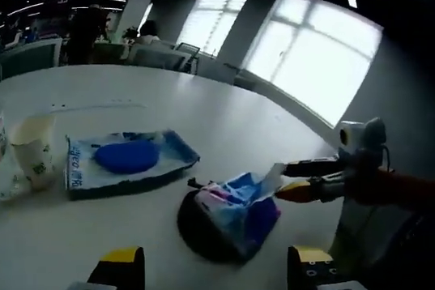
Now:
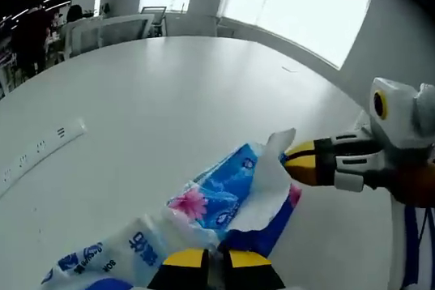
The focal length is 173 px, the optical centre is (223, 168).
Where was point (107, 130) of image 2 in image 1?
[159, 108]
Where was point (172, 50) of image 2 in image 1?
[197, 86]
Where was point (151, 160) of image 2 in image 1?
[180, 125]
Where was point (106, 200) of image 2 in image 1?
[155, 128]
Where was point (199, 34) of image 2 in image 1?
[220, 80]
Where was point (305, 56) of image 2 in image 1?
[306, 115]
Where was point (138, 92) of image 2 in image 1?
[176, 100]
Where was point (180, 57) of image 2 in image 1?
[203, 91]
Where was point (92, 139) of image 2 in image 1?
[150, 109]
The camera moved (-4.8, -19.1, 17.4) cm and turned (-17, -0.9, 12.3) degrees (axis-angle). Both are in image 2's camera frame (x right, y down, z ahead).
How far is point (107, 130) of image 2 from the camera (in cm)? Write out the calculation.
Same point in image 1: (159, 108)
Lens distortion: too large to triangulate
Depth ~ 20.9 cm
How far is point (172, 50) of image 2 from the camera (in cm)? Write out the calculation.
Same point in image 1: (197, 86)
Lens distortion: too large to triangulate
Depth ~ 49.4 cm
